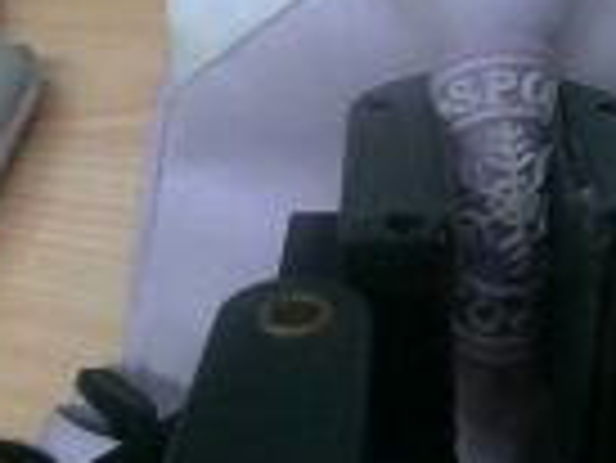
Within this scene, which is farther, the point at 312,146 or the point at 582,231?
the point at 312,146

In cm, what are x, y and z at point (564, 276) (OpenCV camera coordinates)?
(2.3, 0.4, 8.5)

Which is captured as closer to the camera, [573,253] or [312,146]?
[573,253]

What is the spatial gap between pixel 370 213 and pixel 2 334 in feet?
0.55

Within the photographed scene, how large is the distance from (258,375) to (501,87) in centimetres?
4.1

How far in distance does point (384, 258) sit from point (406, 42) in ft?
0.11

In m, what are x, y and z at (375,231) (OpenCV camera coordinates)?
(0.005, 0.000, 0.077)

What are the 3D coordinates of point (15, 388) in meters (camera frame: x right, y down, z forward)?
(-0.062, 0.033, 0.221)

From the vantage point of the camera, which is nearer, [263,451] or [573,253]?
[263,451]

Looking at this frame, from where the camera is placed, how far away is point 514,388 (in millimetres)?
96

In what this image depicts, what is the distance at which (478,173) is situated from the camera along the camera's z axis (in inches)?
3.56

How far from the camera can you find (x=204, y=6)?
0.12 meters

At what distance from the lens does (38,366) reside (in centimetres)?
22.2

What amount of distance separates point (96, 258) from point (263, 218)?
0.369 feet

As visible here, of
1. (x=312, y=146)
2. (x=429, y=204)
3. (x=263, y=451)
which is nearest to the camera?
(x=263, y=451)

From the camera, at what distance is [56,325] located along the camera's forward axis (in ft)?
0.74

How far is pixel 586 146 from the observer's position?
8.6 centimetres

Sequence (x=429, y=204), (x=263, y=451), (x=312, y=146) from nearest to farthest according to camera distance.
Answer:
(x=263, y=451), (x=429, y=204), (x=312, y=146)

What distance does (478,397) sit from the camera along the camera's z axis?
9.7 cm

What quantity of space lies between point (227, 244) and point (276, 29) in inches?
1.25

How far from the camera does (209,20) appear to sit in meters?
0.12

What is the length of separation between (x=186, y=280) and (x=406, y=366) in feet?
0.20

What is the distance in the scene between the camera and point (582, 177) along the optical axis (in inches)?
3.29
